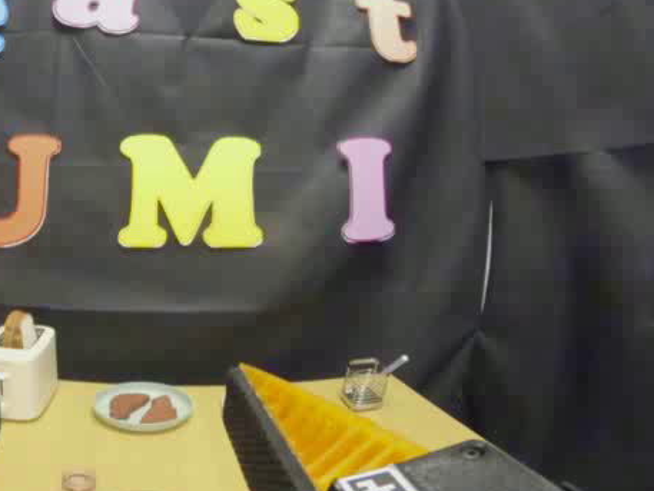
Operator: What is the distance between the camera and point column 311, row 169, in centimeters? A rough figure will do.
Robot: 118 centimeters
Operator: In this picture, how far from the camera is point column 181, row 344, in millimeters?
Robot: 1052 millimeters
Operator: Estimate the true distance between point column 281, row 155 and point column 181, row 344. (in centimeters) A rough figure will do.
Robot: 58 centimeters
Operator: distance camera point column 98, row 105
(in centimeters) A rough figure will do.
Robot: 95 centimeters
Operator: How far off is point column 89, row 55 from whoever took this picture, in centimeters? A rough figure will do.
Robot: 93 centimeters
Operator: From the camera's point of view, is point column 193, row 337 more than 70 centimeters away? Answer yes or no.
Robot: yes
